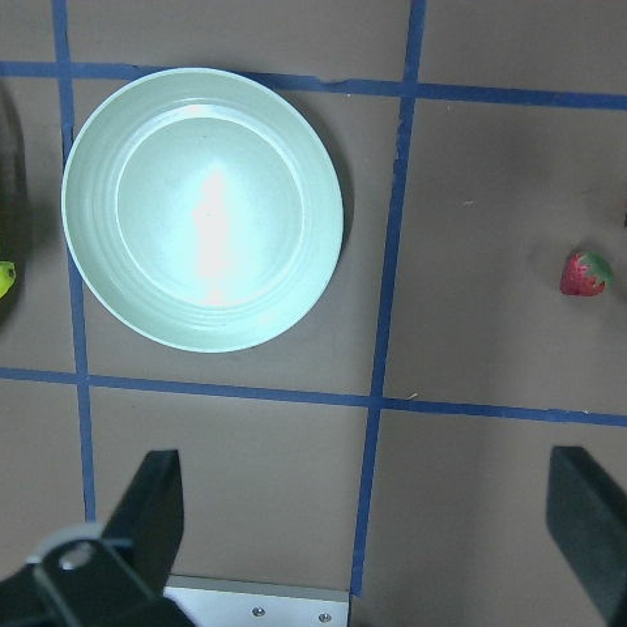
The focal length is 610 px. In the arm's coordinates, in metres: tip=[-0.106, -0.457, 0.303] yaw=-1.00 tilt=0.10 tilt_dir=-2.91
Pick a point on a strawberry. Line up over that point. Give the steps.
Strawberry: pixel (587, 274)
Where the gripper would land: (358, 242)
Offset right in the image ≈ 0.155 m
Offset up in the image ≈ -0.018 m
Image right, in the arm's axes = (cos(yaw), sin(yaw)) = (cos(-1.00), sin(-1.00)) = (0.540, -0.841)
Image up, in the arm's axes = (-sin(yaw), cos(yaw)) = (0.841, 0.540)
Move = offset right × image right + offset up × image up = 0.155 × (0.540, -0.841) + (-0.018) × (0.841, 0.540) = (0.069, -0.140) m
Target = tip + move = (-0.106, -0.457) + (0.069, -0.140) = (-0.037, -0.597) m
Length of the move = √(0.069² + (-0.140)²) = 0.156 m
Lined up already (within 0.02 m)? 0.156 ≥ 0.02, so no
